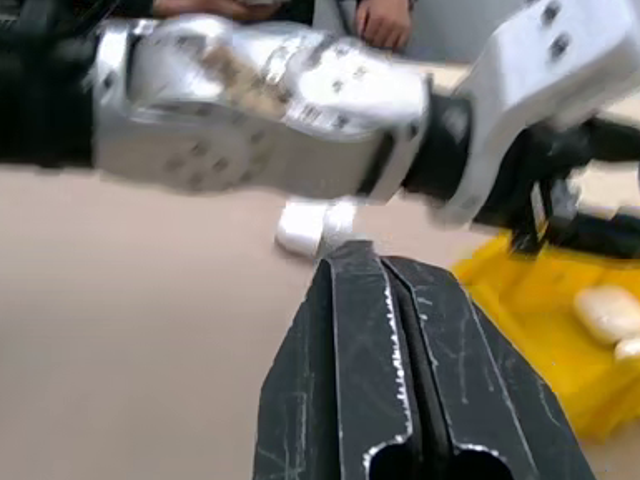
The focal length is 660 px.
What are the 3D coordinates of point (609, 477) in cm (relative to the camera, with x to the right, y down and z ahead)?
(15.5, 12.8, 34.8)

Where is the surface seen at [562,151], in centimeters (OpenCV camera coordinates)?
(9.3, -3.4, 24.9)

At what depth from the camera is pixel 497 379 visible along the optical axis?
0.219 ft

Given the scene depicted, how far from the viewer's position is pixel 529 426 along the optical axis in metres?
0.063

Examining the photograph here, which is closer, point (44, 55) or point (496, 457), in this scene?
point (496, 457)

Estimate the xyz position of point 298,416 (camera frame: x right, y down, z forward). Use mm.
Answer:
(-2, 17, 63)

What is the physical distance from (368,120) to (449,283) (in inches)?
6.64

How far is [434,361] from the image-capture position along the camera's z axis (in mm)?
67

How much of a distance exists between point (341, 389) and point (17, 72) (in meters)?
0.207

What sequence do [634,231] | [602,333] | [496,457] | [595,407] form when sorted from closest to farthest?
[496,457] < [634,231] < [595,407] < [602,333]

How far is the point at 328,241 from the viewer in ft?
1.359

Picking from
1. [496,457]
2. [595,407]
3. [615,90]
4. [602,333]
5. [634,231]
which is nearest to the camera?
[496,457]

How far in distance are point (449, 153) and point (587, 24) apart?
67 mm

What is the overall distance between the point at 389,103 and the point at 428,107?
1.6 centimetres

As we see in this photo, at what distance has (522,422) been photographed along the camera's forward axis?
0.206ft

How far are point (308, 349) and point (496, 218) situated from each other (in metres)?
0.217

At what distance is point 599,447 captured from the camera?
0.361m

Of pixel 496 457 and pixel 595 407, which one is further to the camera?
pixel 595 407

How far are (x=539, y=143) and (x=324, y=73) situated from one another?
0.085 metres

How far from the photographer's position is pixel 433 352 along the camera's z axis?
6.8 cm

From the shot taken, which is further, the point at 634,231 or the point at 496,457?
the point at 634,231

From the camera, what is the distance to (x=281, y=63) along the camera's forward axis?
0.790 feet

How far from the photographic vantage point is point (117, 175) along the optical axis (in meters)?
0.254
